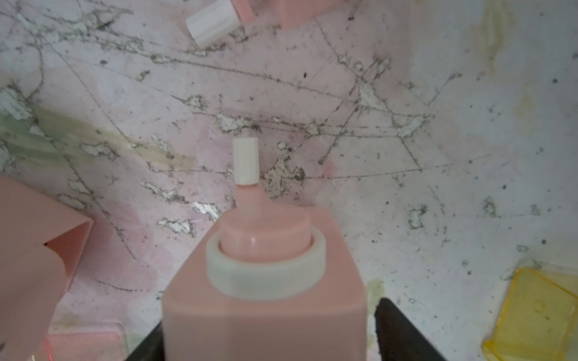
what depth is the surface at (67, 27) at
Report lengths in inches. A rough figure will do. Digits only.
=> 4
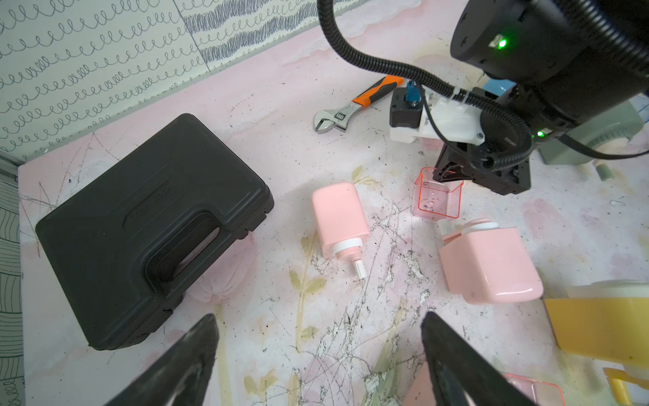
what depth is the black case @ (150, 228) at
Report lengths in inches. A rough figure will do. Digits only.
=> 10
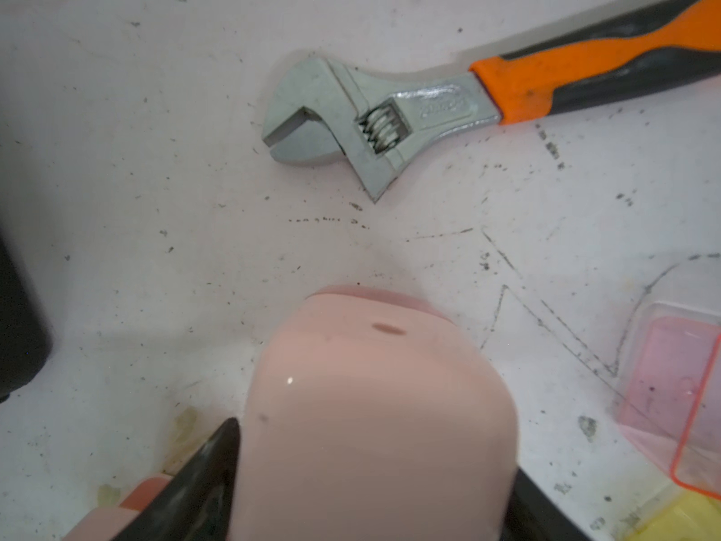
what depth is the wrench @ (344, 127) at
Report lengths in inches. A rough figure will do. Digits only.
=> 4
